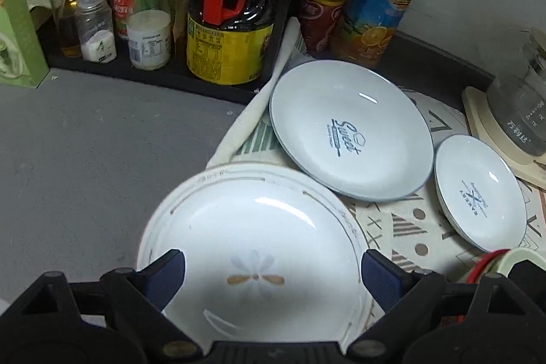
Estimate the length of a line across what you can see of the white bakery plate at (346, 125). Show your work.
Physical span ≈ 20.1 cm
Opposite edges: (277, 83), (428, 177)
Apparent span = sqrt((428 - 277)^2 + (177 - 83)^2) = 178 px
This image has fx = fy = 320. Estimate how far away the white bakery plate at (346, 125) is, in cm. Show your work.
Distance from the camera = focal length * physical span / apparent span = 320 * 20.1 / 178 = 36.1 cm
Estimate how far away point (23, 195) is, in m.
0.27
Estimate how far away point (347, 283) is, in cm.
27.6
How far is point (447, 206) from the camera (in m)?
0.34
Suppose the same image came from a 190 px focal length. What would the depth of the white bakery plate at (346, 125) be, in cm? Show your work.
Distance from the camera = focal length * physical span / apparent span = 190 * 20.1 / 178 = 21.5 cm
